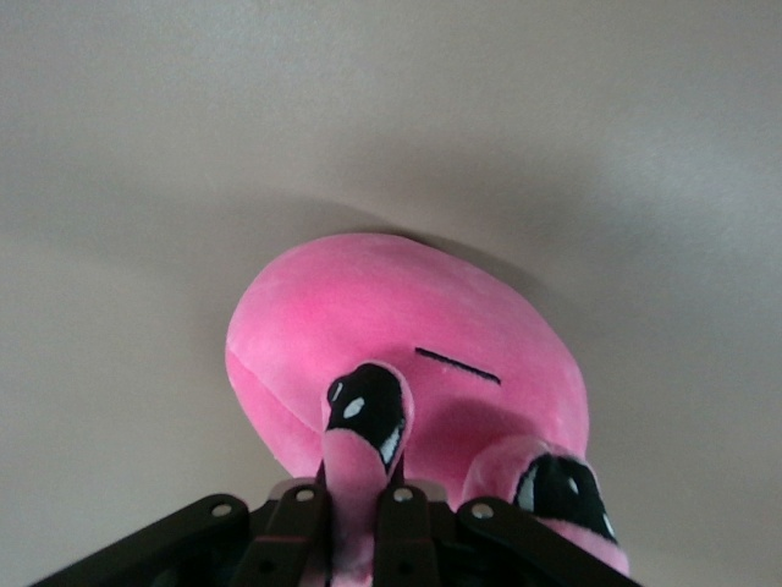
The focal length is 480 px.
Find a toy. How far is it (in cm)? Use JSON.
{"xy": [375, 347], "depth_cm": 17.7}
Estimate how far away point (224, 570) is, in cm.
10.7
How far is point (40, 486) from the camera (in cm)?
36.1
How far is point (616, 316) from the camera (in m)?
0.31
